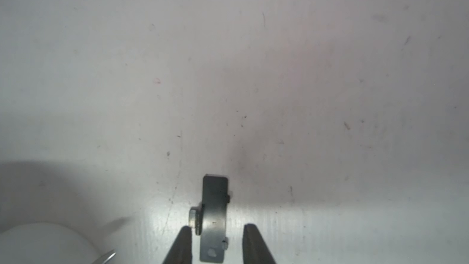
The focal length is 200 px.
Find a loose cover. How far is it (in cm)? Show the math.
Position in the image: (212, 212)
Opposite edges: (206, 262), (210, 175)
Size in the image = √((210 − 206)² + (262 − 175)²) = 87 px
Real size ≈ 5.4 cm
Distance from the camera = focal length × real size ÷ size in the image = 200 × 5.4 ÷ 87 = 12.4 cm
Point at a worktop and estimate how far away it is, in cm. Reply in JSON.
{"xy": [339, 89], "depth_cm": 12.2}
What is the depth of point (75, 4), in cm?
13.3
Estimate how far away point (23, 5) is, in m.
0.135
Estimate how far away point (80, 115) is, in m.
0.135
